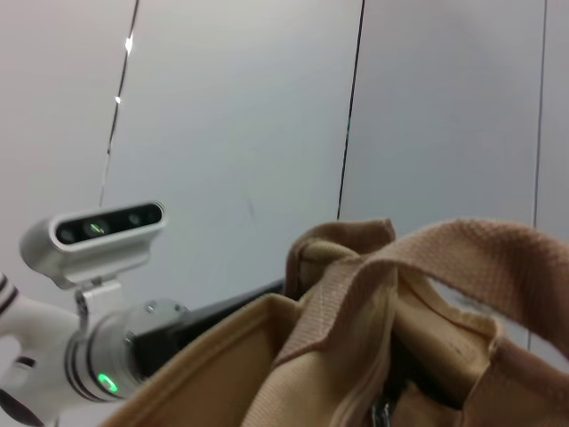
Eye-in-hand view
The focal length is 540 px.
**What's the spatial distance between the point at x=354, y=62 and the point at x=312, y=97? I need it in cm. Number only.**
11.6

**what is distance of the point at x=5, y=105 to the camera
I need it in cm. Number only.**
75.9

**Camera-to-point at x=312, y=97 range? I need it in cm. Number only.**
97.1

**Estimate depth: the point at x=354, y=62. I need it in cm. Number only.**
101.3

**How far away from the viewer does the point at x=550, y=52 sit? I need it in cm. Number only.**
71.2

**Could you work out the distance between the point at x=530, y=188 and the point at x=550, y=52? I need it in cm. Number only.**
18.5

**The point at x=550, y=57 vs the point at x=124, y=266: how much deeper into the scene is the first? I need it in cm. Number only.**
33.5

